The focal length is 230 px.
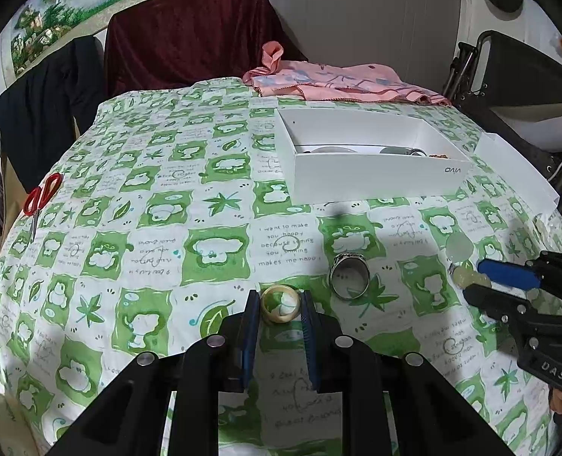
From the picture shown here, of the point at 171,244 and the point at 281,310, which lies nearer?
the point at 281,310

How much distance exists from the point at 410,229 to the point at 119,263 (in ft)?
0.73

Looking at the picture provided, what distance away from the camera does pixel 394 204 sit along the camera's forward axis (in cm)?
18.5

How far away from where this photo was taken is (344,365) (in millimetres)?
67

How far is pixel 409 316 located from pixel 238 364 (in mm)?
107

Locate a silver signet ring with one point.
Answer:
(349,276)

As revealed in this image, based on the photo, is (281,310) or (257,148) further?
(257,148)

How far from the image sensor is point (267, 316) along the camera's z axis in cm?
12.0

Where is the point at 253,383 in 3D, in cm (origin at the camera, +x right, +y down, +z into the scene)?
(-1.3, 7.6, 9.6)

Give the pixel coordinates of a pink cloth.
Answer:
(340, 83)

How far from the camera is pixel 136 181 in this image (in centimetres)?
20.4

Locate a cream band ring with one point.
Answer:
[280,306]

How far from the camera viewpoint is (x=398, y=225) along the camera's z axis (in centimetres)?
16.7

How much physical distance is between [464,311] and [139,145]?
0.39m

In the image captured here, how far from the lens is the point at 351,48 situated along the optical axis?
23.46 inches

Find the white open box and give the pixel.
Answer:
[370, 149]

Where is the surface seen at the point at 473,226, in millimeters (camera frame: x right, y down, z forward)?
(186, -4, 168)

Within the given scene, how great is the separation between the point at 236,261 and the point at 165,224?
0.07m

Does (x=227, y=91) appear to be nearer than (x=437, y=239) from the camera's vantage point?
No

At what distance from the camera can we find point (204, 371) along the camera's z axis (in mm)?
57

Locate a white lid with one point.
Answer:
[517,175]

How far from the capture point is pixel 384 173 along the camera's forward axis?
0.17 metres
